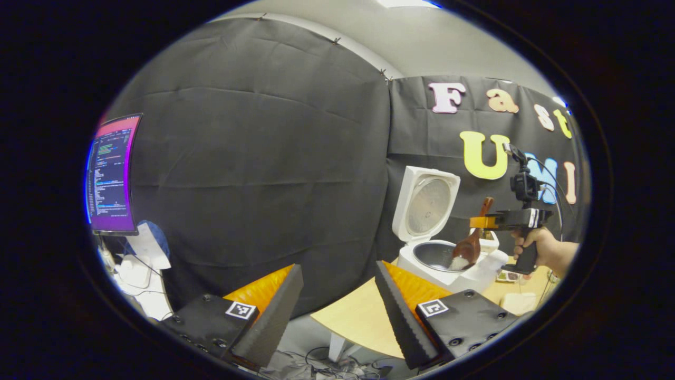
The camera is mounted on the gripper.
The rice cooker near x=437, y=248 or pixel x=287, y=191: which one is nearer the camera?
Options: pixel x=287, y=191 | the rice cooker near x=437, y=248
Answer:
the rice cooker near x=437, y=248
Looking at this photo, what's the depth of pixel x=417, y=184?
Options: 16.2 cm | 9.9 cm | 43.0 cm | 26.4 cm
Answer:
43.0 cm
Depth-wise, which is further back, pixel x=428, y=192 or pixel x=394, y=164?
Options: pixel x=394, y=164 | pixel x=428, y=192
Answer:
pixel x=394, y=164
